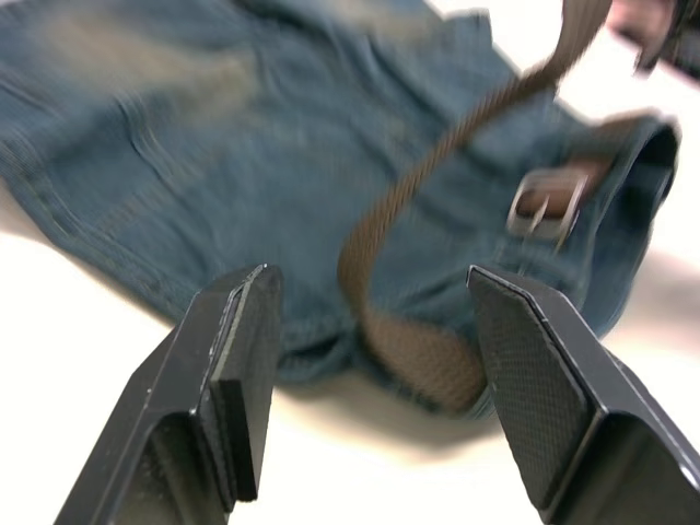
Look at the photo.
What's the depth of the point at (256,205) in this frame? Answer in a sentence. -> The camera sees the point at (256,205) at a depth of 246 millimetres.
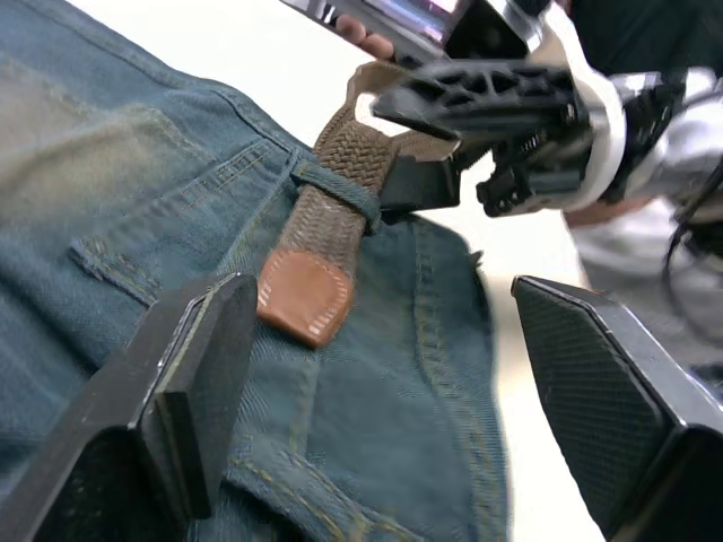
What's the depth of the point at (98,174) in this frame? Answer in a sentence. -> The camera sees the point at (98,174) at a depth of 169 millimetres.
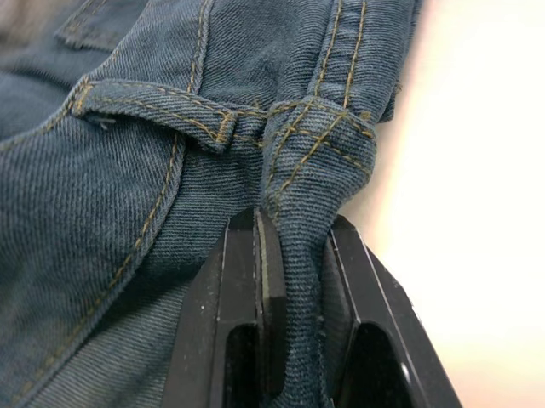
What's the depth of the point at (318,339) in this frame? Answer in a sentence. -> The camera sees the point at (318,339) at a depth of 73 millimetres.
